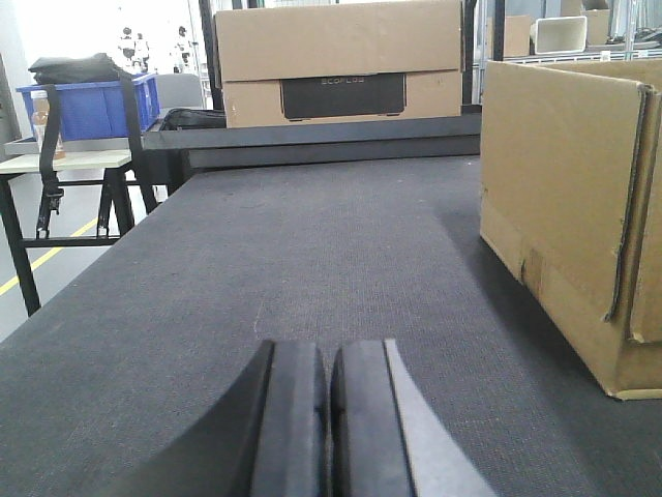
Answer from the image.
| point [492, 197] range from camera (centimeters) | 55.9 |
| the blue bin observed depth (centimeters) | 140.9 |
